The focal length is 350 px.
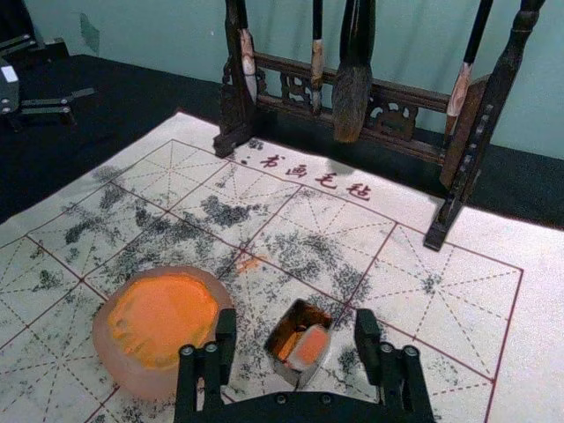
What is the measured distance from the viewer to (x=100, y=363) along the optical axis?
24.1 centimetres

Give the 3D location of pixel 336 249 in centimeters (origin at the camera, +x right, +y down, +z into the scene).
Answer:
(4.8, 3.2, 29.4)

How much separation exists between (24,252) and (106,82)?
0.386 metres

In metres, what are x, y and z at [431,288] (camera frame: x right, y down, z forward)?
(0.114, 0.058, 0.260)

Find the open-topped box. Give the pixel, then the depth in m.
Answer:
(304, 307), 0.213 m

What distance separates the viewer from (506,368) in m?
0.215

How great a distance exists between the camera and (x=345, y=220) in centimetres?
31.6

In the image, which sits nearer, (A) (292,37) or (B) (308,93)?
(B) (308,93)

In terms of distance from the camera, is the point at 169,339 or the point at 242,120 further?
the point at 242,120

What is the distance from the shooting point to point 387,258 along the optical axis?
28.1 cm

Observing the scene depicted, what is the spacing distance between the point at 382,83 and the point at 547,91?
0.578 feet

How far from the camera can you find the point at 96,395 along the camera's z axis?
226mm

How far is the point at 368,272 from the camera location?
0.274 metres

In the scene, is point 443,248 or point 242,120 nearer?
point 443,248

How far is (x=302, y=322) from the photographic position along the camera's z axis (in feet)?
0.724

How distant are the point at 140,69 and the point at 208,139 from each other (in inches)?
11.96

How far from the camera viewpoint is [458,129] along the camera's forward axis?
259 millimetres

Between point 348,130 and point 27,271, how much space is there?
1.010 feet

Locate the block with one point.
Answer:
(308, 346)
